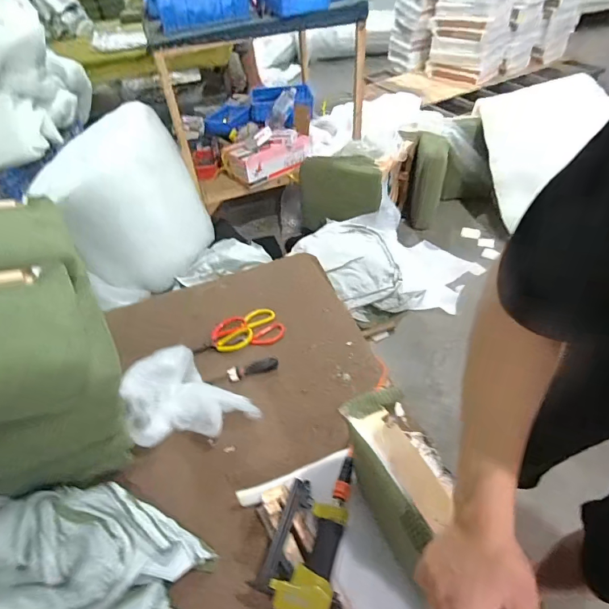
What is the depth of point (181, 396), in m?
0.794
